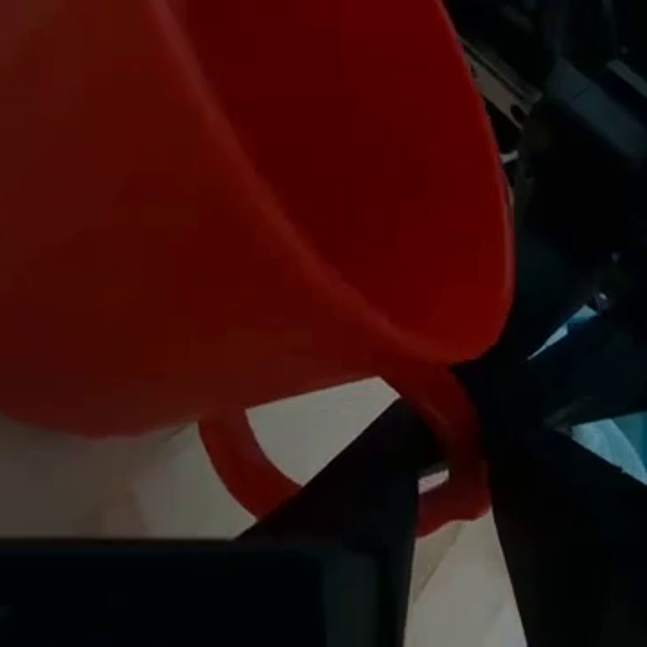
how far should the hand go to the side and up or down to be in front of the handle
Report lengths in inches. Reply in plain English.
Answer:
That's 1.7 inches left and 0.8 inches down.
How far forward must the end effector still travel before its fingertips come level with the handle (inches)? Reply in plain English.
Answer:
Estimated 0.5 inches.
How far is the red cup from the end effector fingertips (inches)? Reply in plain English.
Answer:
approx 2.5 inches
